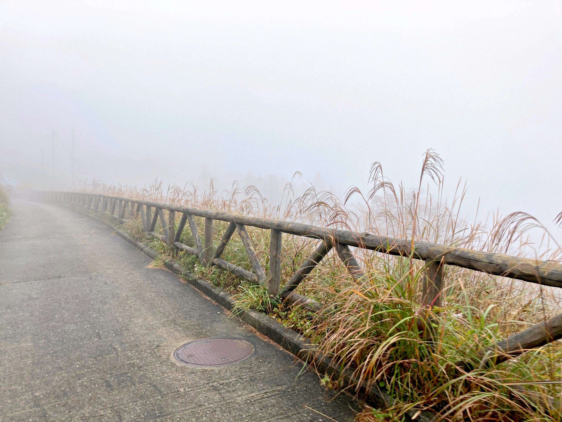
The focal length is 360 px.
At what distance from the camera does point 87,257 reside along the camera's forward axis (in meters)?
7.72

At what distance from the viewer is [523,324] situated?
245 cm

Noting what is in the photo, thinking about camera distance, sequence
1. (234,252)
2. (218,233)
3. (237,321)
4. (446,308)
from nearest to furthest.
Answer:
(446,308)
(237,321)
(234,252)
(218,233)

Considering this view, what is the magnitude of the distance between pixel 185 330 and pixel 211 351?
2.07ft

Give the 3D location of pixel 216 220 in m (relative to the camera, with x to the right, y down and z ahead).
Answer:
(-1.30, 0.20, 7.32)

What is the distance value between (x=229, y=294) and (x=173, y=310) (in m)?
0.74

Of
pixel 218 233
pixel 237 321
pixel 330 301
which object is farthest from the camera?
pixel 218 233

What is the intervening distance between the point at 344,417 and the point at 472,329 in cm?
102

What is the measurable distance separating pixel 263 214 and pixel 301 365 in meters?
3.31

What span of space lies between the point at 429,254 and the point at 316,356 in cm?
129

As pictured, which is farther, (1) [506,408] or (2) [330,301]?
(2) [330,301]

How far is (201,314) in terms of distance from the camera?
4.48m

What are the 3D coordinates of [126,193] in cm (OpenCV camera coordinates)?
(-647, -72, 1518)

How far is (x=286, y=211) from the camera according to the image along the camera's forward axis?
5324 millimetres

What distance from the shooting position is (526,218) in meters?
2.56

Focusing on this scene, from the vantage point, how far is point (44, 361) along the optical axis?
318 cm

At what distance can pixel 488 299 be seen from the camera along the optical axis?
9.36 ft

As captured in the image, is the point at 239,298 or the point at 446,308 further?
the point at 239,298

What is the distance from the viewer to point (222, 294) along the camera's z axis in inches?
192

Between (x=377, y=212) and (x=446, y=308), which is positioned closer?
(x=446, y=308)

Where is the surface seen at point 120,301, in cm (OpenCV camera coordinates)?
(-215, 121, 487)

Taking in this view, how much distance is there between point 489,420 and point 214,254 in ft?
13.9

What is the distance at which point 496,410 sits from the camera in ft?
6.42
